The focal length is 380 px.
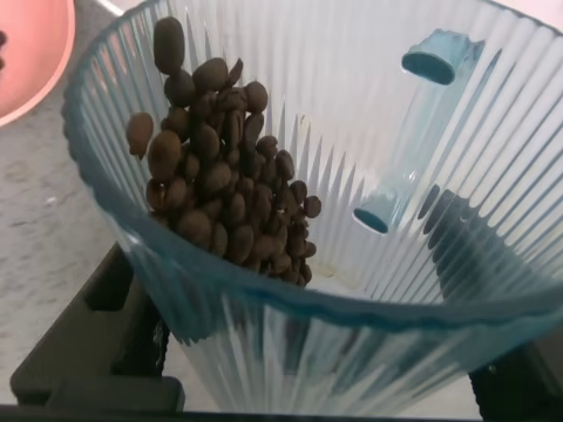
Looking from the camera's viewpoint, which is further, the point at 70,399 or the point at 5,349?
the point at 5,349

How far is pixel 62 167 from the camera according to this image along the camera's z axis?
0.249 meters

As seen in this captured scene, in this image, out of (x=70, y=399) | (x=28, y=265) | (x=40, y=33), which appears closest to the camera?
(x=70, y=399)

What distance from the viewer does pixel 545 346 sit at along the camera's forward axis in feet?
0.242

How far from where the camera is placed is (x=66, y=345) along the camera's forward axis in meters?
0.068

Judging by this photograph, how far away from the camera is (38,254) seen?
0.769 ft

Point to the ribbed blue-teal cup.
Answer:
(373, 223)

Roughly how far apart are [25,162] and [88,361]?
0.718 ft

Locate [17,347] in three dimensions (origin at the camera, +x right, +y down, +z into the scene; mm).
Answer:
(-158, 81, 222)

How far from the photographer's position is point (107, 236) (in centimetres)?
26.1

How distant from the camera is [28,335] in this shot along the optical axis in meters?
0.226

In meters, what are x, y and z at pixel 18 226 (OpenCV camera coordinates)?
(-0.161, 0.010, 0.229)

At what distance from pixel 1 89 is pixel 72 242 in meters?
0.098

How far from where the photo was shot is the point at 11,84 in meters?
0.210

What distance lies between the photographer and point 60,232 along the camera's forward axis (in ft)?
0.800

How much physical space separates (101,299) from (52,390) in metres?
0.021

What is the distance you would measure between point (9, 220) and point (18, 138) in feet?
0.170

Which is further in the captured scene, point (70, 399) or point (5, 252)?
point (5, 252)
